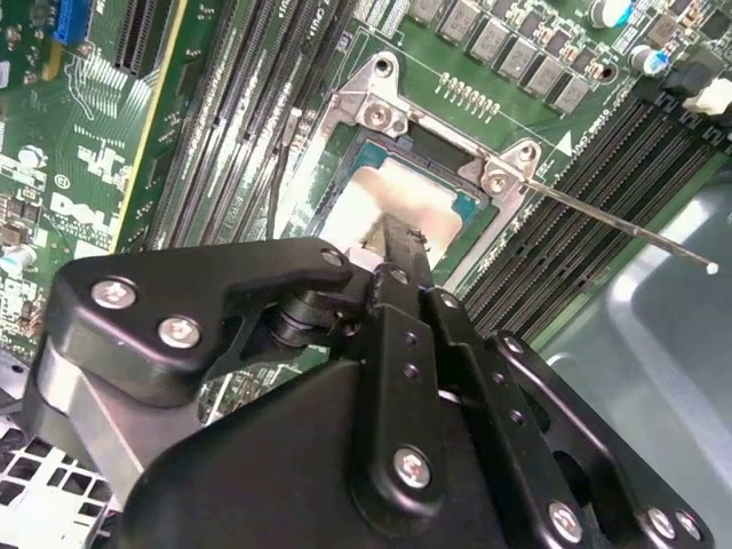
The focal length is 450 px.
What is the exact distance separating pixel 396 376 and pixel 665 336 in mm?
124

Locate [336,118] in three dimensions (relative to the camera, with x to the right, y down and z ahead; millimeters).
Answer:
(-9, -50, 148)

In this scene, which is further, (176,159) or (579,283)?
(579,283)

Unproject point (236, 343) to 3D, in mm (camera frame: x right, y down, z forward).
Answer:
(-28, 15, 97)

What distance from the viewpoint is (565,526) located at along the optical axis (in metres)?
0.065

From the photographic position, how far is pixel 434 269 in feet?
0.581

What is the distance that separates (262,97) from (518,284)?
0.388ft

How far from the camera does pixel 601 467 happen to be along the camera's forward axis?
0.093 metres

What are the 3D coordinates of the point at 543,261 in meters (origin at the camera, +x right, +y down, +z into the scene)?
(0.068, -0.004, 0.172)

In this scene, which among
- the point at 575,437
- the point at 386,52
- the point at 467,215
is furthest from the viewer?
the point at 467,215

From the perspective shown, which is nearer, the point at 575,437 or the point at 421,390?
the point at 421,390

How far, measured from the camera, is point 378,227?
16.0 cm

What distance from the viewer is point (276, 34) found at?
0.135 metres

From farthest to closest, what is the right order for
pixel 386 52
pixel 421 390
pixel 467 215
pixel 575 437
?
pixel 467 215
pixel 386 52
pixel 575 437
pixel 421 390

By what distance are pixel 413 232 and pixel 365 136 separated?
3.6 cm

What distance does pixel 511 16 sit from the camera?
5.21 inches

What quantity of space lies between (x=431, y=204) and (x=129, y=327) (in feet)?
0.370

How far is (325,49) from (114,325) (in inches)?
4.25

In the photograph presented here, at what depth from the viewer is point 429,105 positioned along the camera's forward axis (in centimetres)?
14.7

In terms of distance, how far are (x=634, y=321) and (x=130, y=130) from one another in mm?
193

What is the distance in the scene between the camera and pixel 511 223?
0.551 ft

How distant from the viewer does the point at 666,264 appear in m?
0.168
